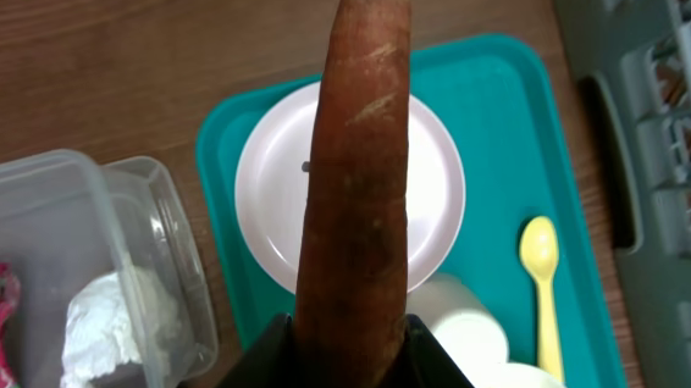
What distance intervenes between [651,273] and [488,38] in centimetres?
23.3

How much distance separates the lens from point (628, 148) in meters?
0.31

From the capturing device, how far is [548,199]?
34.7 cm

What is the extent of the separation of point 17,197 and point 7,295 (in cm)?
7.9

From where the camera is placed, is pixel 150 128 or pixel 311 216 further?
pixel 150 128

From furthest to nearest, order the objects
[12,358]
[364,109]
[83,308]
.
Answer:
[12,358] → [83,308] → [364,109]

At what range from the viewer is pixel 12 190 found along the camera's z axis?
31.4 cm

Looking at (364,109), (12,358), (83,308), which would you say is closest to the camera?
(364,109)

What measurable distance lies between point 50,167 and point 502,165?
0.34 metres

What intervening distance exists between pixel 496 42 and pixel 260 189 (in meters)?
0.24

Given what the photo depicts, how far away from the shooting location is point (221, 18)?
1.135 feet

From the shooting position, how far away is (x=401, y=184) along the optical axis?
83mm

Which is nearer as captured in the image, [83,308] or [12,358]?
[83,308]

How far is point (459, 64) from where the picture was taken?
0.35 meters

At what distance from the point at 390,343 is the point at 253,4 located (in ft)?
1.13

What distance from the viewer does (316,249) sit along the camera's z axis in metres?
0.08

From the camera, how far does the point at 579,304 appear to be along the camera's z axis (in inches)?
13.57

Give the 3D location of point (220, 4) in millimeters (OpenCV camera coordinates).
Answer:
(-110, -167, 346)

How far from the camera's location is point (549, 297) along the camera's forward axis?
33.5cm

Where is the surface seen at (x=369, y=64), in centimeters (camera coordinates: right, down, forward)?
(0.5, -2.7, 8.2)

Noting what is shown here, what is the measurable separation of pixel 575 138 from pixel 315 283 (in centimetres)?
35.1

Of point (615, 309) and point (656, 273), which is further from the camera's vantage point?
point (615, 309)

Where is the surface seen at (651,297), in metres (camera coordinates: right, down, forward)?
(0.248, 0.084, 0.319)
